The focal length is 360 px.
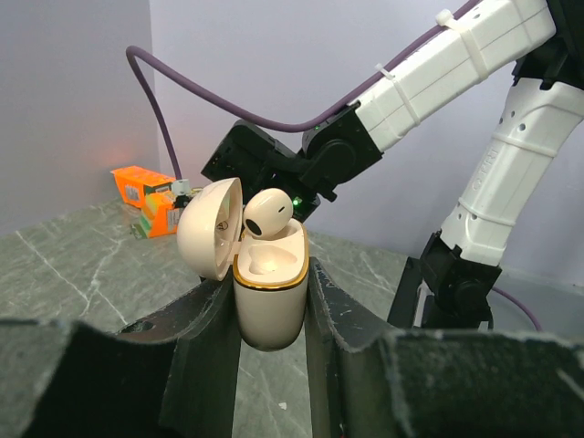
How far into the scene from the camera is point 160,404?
5.7 centimetres

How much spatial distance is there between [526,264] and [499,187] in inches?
15.76

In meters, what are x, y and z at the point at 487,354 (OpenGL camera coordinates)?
(0.018, -0.012, -0.033)

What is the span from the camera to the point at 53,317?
1.580 ft

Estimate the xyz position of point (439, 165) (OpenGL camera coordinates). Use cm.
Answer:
(28.3, 10.6, -67.9)

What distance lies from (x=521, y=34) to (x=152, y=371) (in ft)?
1.266

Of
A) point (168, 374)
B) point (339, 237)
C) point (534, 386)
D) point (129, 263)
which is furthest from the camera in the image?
point (339, 237)

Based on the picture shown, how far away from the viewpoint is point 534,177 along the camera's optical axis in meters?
0.367

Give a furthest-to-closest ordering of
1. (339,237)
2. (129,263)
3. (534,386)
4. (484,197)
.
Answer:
(339,237), (129,263), (484,197), (534,386)

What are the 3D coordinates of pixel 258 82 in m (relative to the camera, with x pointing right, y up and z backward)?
(-0.070, 0.300, -0.771)

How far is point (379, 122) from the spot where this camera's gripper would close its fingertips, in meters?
0.230

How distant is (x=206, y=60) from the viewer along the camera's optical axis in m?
0.804

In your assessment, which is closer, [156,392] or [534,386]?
[534,386]

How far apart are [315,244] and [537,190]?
414 mm

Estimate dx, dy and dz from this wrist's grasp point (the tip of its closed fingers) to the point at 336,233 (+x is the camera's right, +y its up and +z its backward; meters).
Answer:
(0.110, -0.010, -0.675)

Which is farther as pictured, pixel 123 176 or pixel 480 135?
pixel 123 176

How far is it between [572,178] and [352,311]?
692 millimetres

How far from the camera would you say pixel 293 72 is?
73.2 cm

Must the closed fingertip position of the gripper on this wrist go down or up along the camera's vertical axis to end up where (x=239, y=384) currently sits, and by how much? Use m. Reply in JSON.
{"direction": "down", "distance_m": 0.168}

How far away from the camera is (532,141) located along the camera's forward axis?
0.349 m

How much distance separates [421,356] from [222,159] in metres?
0.326

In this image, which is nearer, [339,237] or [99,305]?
[99,305]

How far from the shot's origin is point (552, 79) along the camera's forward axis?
0.322 meters

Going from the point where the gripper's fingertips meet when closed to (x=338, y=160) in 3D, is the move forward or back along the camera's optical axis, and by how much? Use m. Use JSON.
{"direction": "forward", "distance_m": 0.180}

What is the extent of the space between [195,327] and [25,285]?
607 mm

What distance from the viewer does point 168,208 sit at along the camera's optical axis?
27.72 inches

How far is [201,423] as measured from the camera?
76 millimetres
